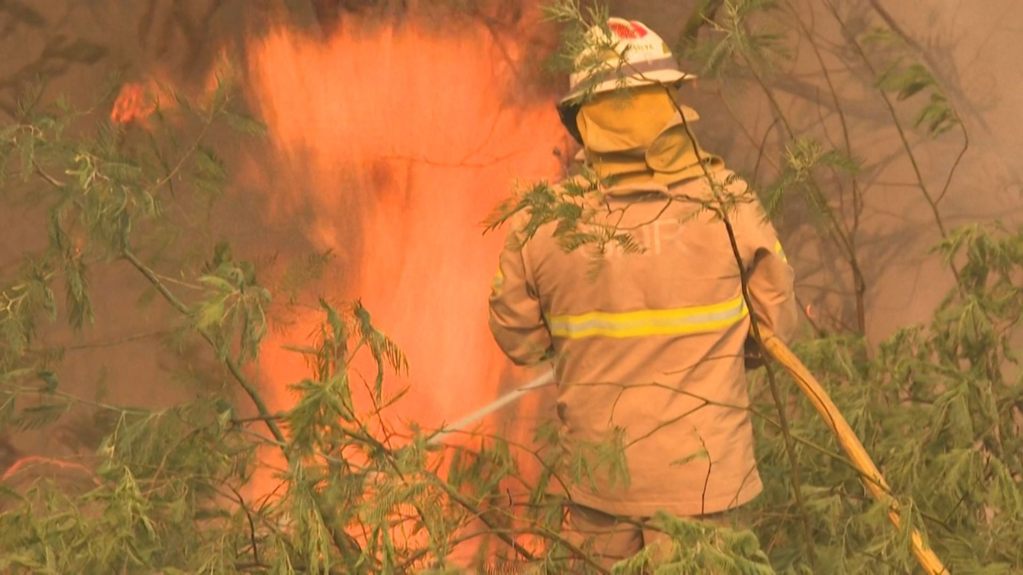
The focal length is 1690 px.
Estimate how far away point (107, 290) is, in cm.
388.5
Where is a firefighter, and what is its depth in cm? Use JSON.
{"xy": [649, 309], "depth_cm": 346.7}
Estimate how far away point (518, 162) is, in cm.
463.0
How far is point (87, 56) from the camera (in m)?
3.86
